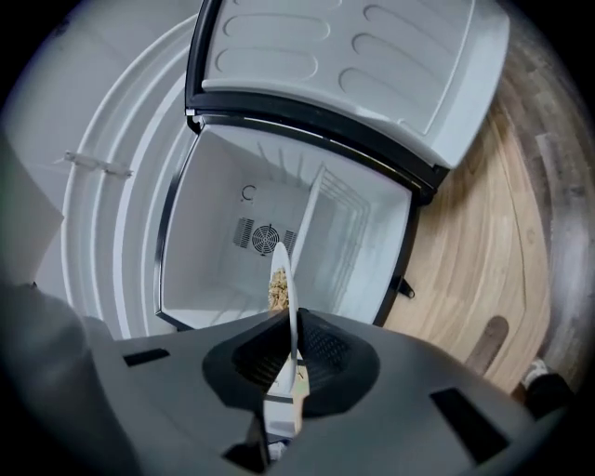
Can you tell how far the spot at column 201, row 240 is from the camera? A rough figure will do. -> 302 mm
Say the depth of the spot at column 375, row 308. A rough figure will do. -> 239 mm
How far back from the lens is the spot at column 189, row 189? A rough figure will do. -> 216 mm
